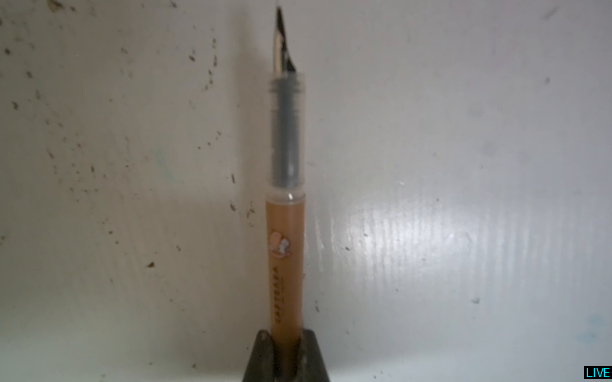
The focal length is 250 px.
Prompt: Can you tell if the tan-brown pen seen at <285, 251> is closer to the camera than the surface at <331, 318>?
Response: yes

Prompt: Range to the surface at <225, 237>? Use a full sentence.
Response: Along the camera's viewing axis, the surface at <225, 237> is 8.9 cm out.

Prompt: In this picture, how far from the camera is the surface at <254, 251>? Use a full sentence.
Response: The camera depth at the surface at <254, 251> is 9.1 cm.

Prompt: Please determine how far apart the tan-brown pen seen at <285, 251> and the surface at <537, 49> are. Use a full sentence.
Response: A string stretched from the tan-brown pen seen at <285, 251> to the surface at <537, 49> would measure 9.4 cm.

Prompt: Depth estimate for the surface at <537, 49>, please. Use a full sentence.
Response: Measured from the camera, the surface at <537, 49> is 8.3 cm away.

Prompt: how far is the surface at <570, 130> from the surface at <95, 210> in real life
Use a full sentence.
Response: The actual distance between the surface at <95, 210> and the surface at <570, 130> is close to 16.0 cm.

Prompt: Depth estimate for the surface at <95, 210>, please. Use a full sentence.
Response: The surface at <95, 210> sits 8.3 cm from the camera.

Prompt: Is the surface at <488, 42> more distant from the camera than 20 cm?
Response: no

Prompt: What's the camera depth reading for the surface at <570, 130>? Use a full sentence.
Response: The distance from the camera to the surface at <570, 130> is 8.8 cm.

